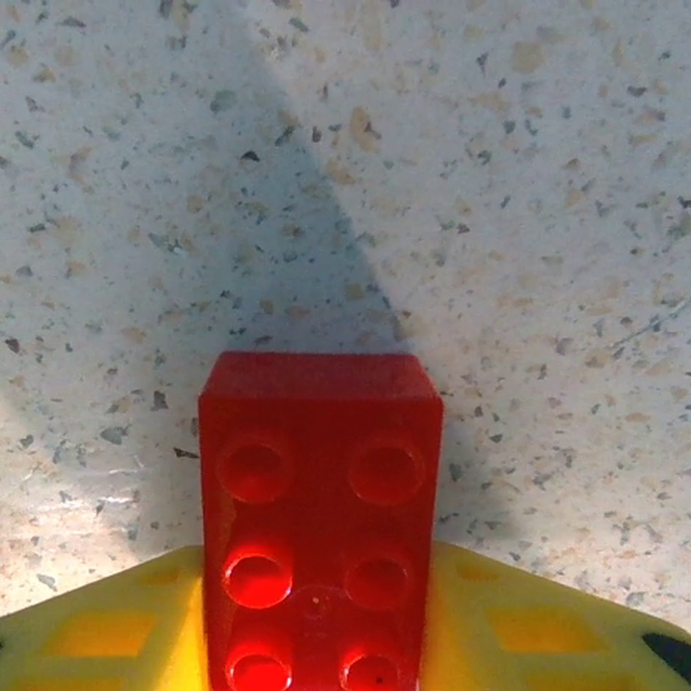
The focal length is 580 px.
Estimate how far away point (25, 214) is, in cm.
8.5
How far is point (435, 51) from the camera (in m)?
0.079
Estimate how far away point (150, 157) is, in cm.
8.3
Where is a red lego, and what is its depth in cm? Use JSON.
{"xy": [321, 445], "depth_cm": 7.6}
